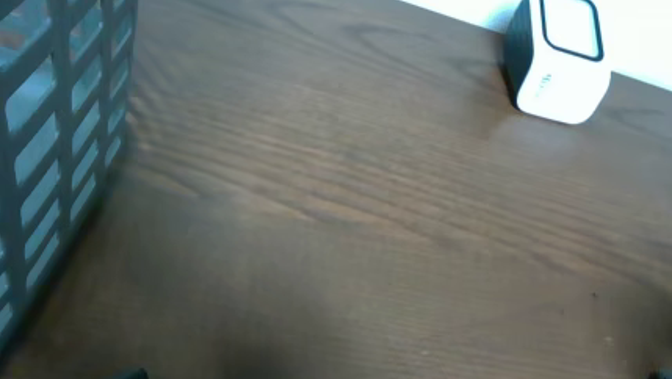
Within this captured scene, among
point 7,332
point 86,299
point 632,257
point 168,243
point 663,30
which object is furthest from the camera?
point 663,30

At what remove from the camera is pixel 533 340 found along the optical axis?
1.043ft

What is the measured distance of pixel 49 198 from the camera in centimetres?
20.3

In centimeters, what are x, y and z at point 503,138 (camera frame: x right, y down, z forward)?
(15.5, -4.7, 45.8)

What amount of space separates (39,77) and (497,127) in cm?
38.7

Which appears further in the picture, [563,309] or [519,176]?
[519,176]

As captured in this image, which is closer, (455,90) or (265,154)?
(265,154)

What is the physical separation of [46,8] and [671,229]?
1.610ft

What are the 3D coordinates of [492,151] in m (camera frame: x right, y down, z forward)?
(0.139, -0.034, 0.441)

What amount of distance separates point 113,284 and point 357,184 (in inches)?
6.75

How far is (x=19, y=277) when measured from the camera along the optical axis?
0.670 feet

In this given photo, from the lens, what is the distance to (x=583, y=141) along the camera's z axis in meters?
0.493

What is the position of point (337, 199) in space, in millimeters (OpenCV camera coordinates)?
(2, 7, 356)

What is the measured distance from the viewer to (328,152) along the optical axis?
385 millimetres

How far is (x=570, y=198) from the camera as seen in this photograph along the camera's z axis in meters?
0.427

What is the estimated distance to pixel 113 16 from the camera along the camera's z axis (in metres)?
0.208

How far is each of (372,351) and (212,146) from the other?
0.577ft

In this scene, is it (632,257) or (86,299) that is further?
(632,257)

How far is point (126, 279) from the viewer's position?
280 mm

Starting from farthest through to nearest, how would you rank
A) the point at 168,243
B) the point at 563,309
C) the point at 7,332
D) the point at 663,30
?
1. the point at 663,30
2. the point at 563,309
3. the point at 168,243
4. the point at 7,332

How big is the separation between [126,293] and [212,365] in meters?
0.060

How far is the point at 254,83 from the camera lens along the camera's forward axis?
415 mm

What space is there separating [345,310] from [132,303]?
115mm
